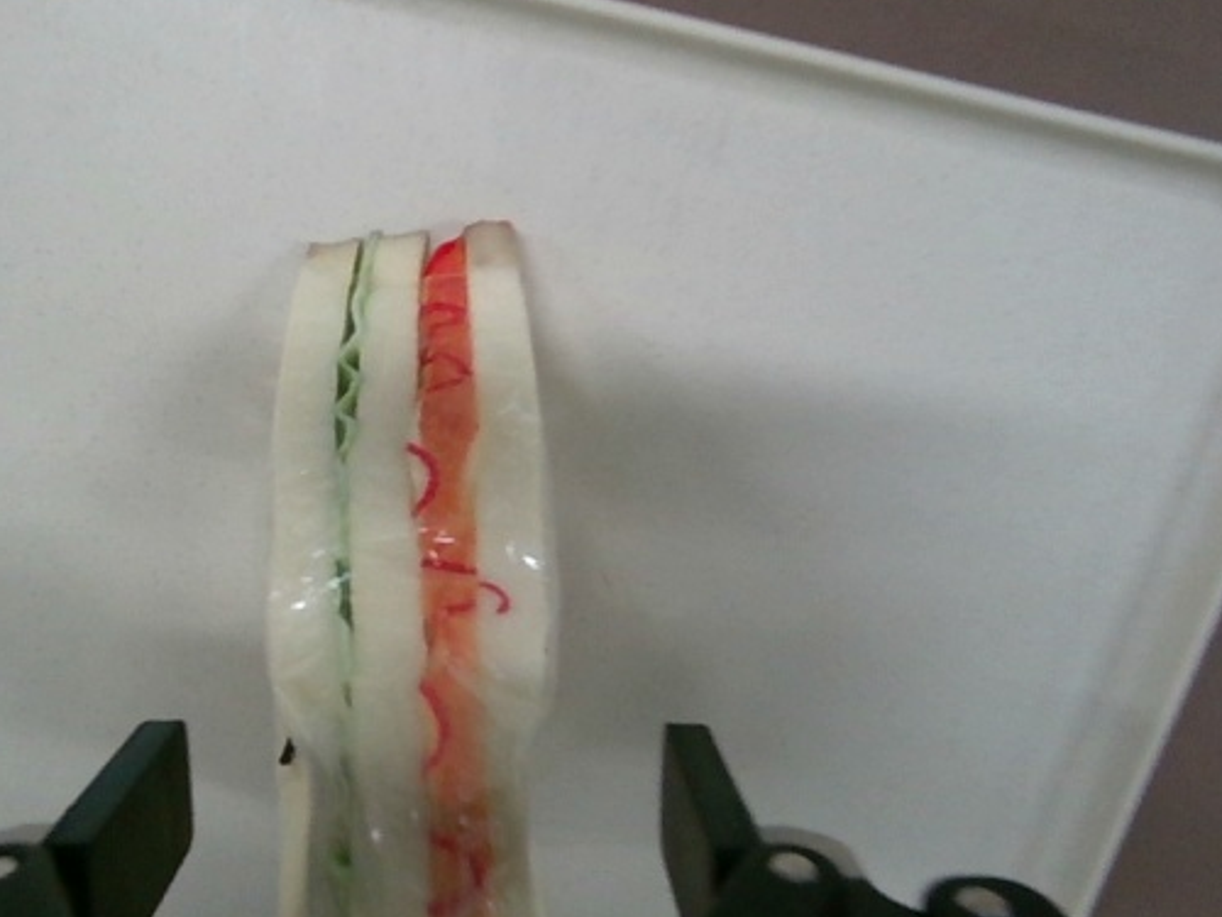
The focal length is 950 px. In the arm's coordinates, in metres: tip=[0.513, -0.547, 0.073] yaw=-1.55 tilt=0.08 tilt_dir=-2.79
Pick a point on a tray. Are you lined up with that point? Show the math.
Tray: at (912, 365)
Spot straight below the gripper: (432, 749)
Gap right in the image ≈ 0.109 m
Gap up in the image ≈ 0.055 m
Image right, in the arm's axes = (cos(yaw), sin(yaw)) = (cos(-1.55), sin(-1.55)) = (0.021, -1.000)
Image up, in the arm's axes = (-sin(yaw), cos(yaw)) = (1.000, 0.021)
Move = gap right × image right + gap up × image up = 0.109 × (0.021, -1.000) + 0.055 × (1.000, 0.021) = (0.057, -0.108) m
Goal = tip + move = (0.513, -0.547) + (0.057, -0.108) = (0.570, -0.655) m
Distance to move = √(0.057² + (-0.108)²) = 0.122 m
Lined up (within 0.02 m)? 0.122 ≥ 0.02, so no
